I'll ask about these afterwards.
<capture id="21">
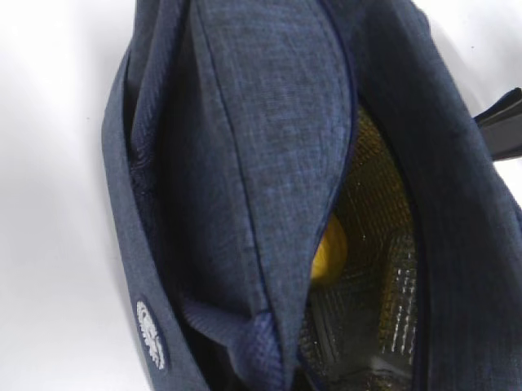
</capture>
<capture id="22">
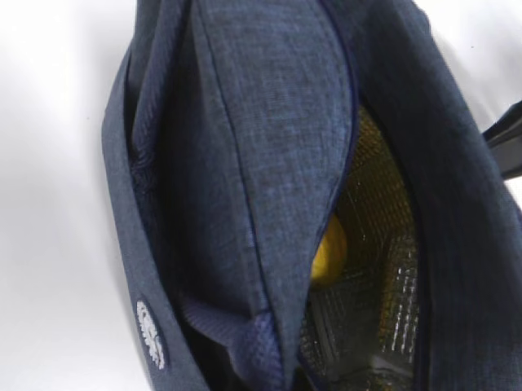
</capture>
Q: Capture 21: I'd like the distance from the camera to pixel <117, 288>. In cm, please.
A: 27.9
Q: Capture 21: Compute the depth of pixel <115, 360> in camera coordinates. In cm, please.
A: 26.5
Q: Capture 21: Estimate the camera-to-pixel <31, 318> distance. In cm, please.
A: 25.9
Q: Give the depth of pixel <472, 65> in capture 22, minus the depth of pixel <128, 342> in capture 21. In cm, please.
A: 18.3
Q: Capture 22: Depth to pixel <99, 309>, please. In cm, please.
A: 27.1
